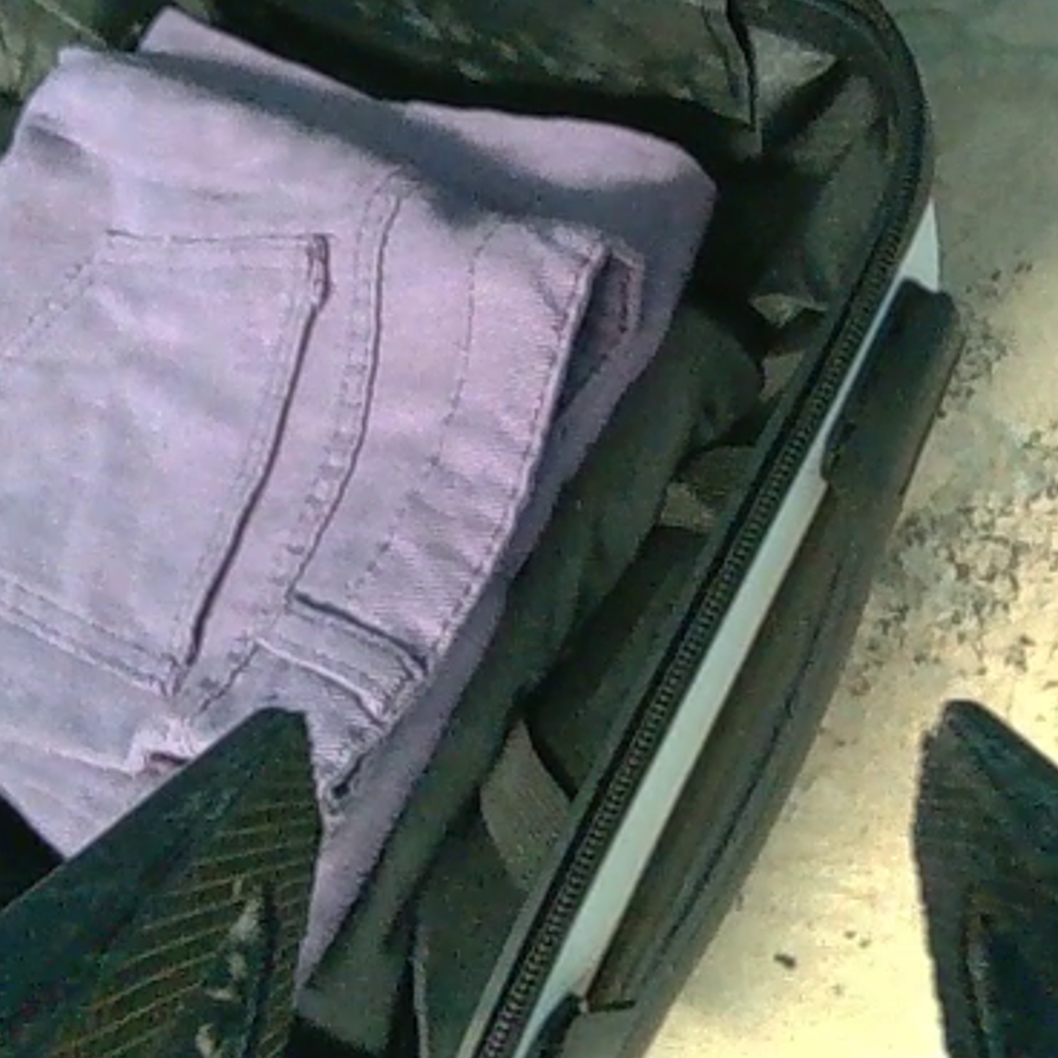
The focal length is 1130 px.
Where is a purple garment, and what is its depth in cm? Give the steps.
Location: (283, 343)
Edge pixels: (20, 805), (402, 107)
Apparent size = sqrt((402 - 20)^2 + (805 - 107)^2) = 796 px
Actual size: about 22.9 cm
Depth = focal length * actual size / apparent size = 1130 * 22.9 / 796 = 32.5 cm
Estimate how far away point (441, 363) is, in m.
0.268
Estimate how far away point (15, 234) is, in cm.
36.5
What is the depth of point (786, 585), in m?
0.238
